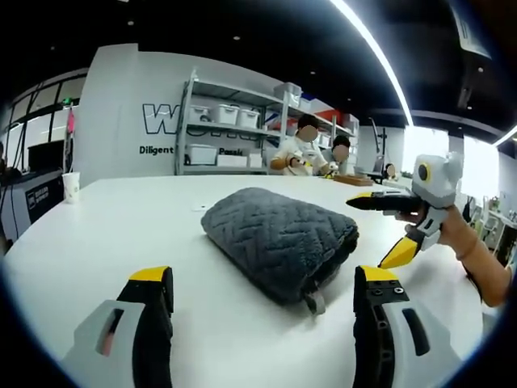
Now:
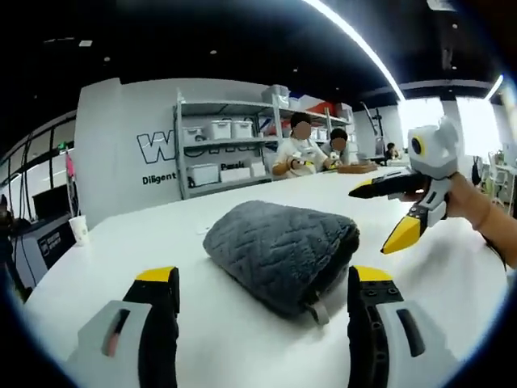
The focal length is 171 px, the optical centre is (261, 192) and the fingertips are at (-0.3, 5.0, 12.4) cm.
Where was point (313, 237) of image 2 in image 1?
[321, 230]
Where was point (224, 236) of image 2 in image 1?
[227, 216]
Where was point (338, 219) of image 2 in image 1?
[344, 218]
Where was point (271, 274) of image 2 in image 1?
[279, 258]
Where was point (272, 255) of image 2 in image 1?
[281, 240]
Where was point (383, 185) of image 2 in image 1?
[381, 200]
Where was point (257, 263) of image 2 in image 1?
[263, 247]
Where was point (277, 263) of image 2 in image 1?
[286, 249]
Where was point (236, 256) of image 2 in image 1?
[240, 237]
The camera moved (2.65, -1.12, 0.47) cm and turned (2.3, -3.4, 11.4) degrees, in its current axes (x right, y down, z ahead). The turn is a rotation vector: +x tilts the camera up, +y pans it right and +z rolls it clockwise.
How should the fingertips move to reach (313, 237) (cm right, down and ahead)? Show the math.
Same point in image 1: (321, 230)
Lens distortion: too large to triangulate
Depth by eye: about 14.3 cm
Right of the camera: about 4.6 cm
Down from the camera: about 4.0 cm
Offset = (right, down, depth) - fingertips = (4.6, 4.0, 14.3) - (-0.3, 5.0, 12.4) = (4.9, -1.0, 1.9) cm
If I closed now, would that point be between the fingertips? no
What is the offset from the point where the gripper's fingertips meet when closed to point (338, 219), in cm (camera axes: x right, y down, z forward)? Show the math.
Same point in image 1: (344, 218)
Lens distortion: too large to triangulate
Depth by eye: about 15.8 cm
Right of the camera: about 7.6 cm
Down from the camera: about 2.6 cm
Offset = (right, down, depth) - fingertips = (7.6, 2.6, 15.8) - (-0.3, 5.0, 12.4) = (7.9, -2.4, 3.4) cm
If I closed now, would that point be between the fingertips? no
